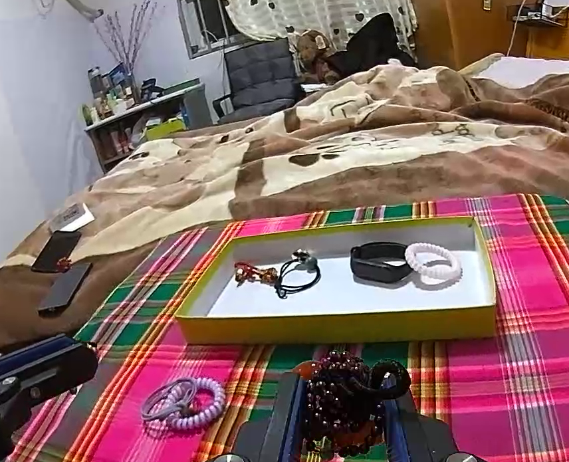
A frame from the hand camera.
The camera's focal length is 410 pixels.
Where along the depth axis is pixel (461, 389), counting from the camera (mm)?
246

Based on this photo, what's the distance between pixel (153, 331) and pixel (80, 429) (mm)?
136

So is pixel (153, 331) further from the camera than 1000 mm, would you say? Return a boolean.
false

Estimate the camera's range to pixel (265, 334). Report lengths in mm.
339

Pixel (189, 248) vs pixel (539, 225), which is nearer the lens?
pixel (539, 225)

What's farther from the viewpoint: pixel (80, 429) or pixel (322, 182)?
pixel (322, 182)

